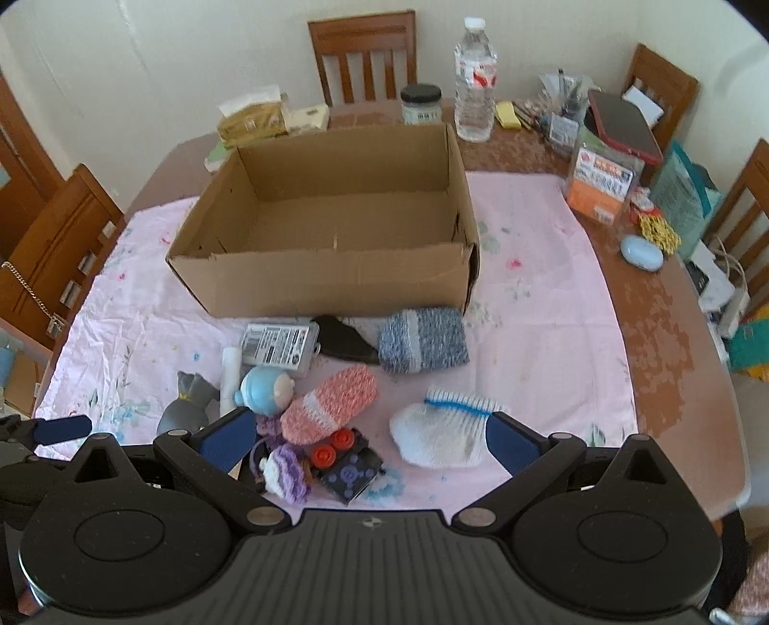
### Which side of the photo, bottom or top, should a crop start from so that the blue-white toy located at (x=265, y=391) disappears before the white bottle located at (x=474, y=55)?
bottom

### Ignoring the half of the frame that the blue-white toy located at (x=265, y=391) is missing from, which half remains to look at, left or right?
left

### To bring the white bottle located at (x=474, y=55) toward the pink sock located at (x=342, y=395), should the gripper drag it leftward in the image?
yes

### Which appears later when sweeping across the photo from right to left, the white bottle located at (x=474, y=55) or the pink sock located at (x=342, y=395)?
the pink sock

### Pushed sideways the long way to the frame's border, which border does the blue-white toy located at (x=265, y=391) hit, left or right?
right

